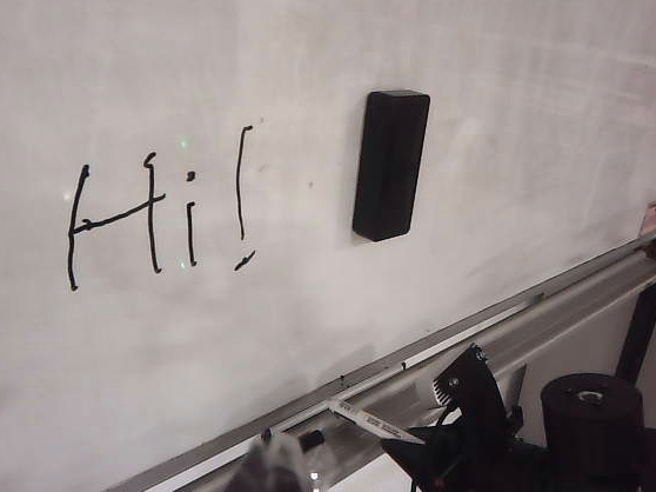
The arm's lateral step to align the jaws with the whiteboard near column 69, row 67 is 4.8 in to the left.
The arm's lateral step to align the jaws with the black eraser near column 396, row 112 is 2.7 in to the right.
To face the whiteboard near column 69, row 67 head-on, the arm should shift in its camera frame up.
